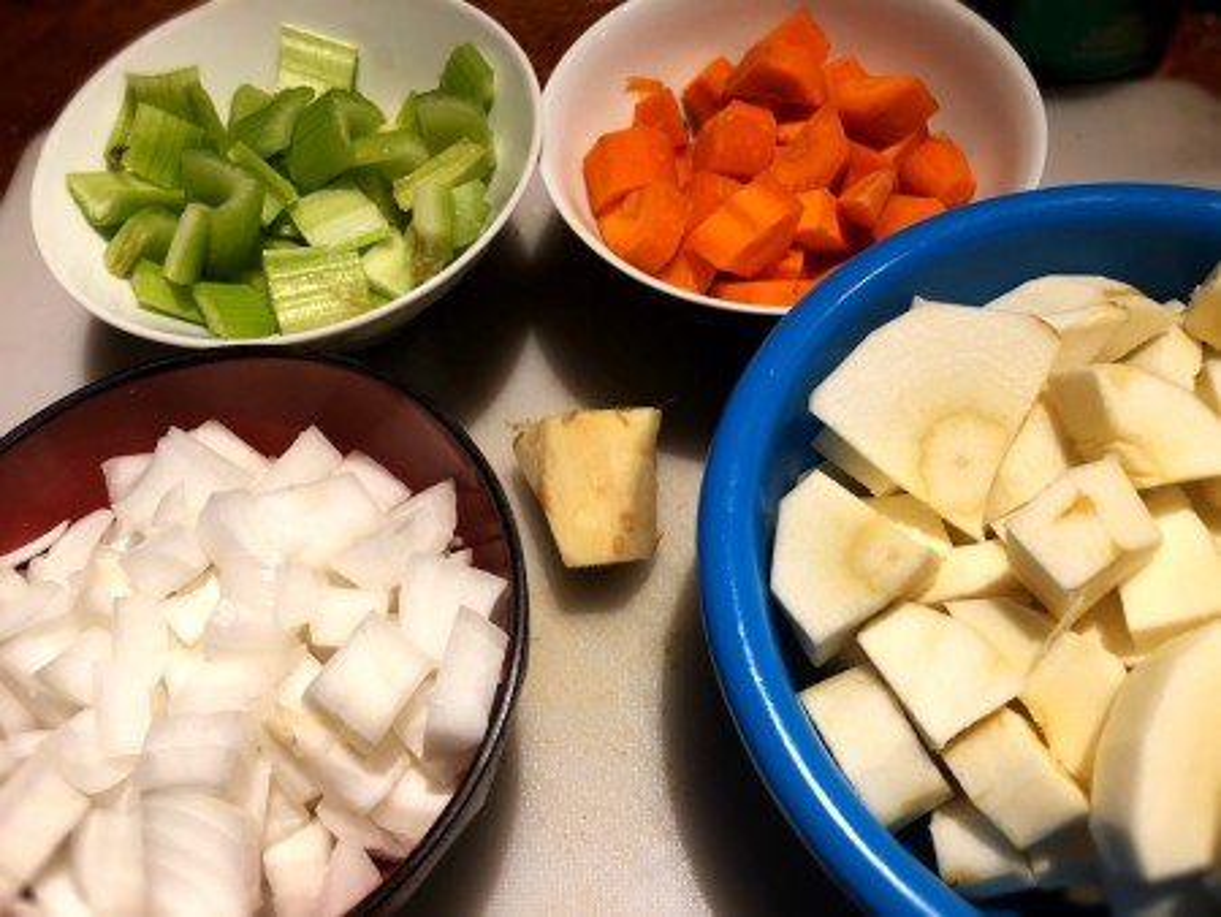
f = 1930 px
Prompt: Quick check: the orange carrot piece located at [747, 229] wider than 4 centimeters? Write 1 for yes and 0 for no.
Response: 0

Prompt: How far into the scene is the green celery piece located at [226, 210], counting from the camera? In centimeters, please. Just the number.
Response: 48

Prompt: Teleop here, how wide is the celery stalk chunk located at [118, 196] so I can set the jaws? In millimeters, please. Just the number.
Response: 15

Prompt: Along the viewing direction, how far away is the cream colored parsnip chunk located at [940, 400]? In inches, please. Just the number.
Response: 16

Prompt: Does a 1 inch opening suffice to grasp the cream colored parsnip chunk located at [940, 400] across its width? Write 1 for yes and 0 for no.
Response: 0

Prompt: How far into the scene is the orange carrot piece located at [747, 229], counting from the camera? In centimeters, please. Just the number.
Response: 46

